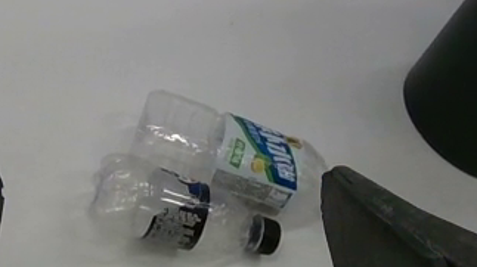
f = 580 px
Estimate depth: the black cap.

Approximately 46 centimeters.

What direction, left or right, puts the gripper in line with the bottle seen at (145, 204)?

Left.

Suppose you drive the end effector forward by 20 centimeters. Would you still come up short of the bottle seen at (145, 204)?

No.

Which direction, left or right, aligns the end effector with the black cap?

Right.

